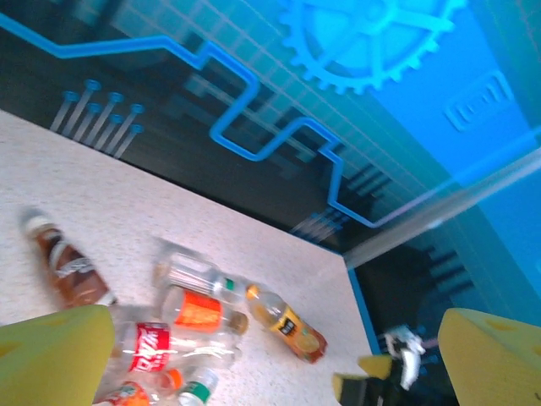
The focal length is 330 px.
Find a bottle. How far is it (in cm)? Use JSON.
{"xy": [269, 309], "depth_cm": 63.4}
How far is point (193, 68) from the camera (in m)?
0.521
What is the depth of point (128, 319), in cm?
48.2
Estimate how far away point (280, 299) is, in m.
0.653
